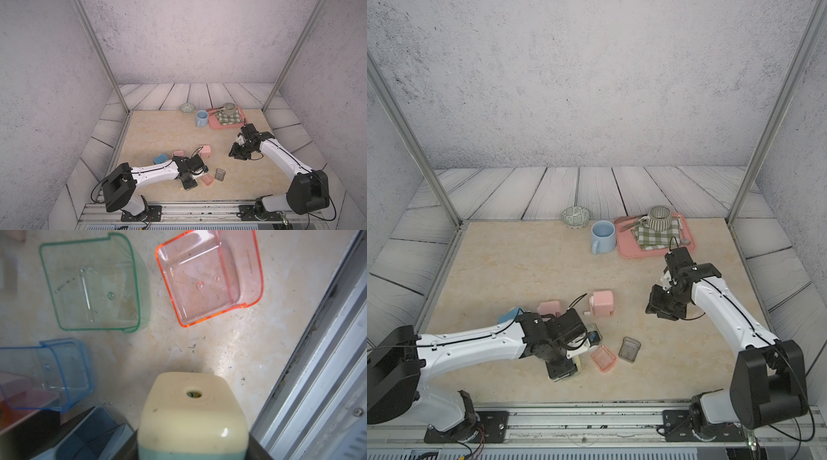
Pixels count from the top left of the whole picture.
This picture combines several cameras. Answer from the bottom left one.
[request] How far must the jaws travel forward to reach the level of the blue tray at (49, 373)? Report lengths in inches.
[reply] Roughly 1.5 in.
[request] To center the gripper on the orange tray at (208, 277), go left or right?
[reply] The answer is right.
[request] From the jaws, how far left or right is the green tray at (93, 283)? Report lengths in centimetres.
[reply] Probably 7.8 cm left.
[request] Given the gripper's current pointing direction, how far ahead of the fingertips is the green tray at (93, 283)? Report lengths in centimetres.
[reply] 5.6 cm forward.
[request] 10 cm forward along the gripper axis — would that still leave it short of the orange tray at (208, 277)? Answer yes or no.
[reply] no
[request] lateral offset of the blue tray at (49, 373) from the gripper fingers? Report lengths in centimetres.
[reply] Estimate: 13.1 cm left.
